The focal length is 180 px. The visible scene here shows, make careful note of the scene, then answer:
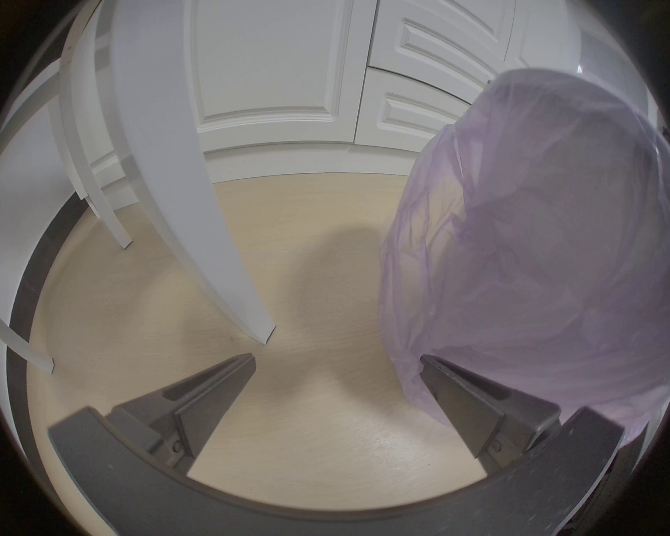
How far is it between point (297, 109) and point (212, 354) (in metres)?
0.447

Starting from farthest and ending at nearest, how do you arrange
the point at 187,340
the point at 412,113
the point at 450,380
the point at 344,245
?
the point at 412,113, the point at 344,245, the point at 187,340, the point at 450,380

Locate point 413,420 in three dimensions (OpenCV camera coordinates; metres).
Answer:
(0.085, 0.163, 0.148)

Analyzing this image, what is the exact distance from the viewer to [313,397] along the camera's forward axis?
0.514ft

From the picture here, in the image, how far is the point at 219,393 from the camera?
0.060 m

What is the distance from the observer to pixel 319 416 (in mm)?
146

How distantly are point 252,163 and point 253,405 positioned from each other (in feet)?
1.518

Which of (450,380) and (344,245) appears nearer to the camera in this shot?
(450,380)

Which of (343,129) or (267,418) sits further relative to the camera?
(343,129)

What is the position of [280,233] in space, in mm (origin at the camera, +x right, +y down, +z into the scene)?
(-90, -58, 291)

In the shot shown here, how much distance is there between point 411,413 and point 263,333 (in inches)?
7.05

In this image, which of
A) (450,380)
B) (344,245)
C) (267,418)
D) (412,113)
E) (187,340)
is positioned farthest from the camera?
(412,113)

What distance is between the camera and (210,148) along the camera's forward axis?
0.299m

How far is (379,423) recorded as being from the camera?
0.146 m

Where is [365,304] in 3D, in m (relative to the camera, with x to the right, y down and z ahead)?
(0.040, 0.047, 0.230)

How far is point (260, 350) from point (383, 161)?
0.517 metres

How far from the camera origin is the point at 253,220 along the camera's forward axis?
305mm

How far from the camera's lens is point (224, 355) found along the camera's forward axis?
0.550 feet

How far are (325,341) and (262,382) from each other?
0.080 m

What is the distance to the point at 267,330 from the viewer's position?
0.574ft

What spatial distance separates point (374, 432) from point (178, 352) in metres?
0.232

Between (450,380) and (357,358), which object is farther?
(357,358)

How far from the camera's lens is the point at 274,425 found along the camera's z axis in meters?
0.134
